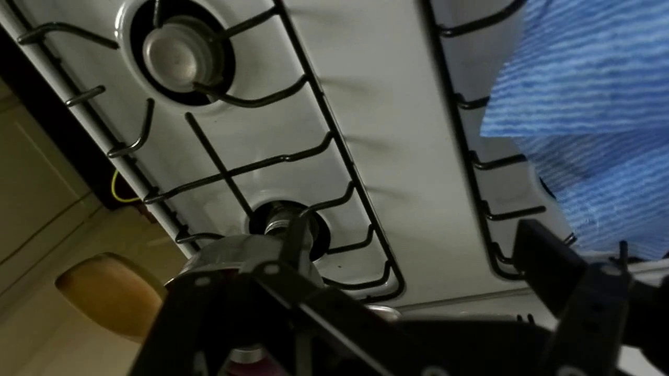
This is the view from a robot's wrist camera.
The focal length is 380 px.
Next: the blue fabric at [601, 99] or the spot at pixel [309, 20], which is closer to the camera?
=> the blue fabric at [601, 99]
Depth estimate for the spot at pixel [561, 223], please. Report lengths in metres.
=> 0.378 metres
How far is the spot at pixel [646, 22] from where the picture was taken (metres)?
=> 0.197 metres
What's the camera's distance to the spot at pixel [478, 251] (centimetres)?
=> 41.4 centimetres
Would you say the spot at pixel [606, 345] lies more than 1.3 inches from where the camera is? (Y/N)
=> Y
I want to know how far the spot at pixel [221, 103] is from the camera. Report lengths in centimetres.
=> 38.0 centimetres
